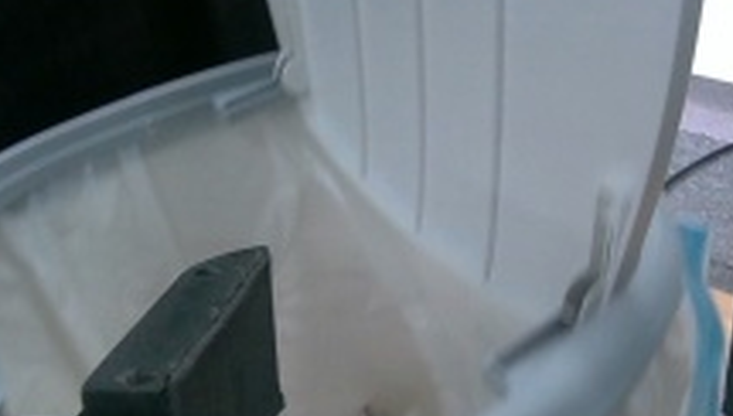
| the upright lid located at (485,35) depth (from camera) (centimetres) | 16 |
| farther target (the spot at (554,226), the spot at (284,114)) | spot at (284,114) |
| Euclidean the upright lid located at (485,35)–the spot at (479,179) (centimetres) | 4 |
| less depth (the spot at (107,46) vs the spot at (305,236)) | spot at (305,236) |
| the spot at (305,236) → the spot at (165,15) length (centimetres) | 139 |
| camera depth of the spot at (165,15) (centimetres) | 157 |
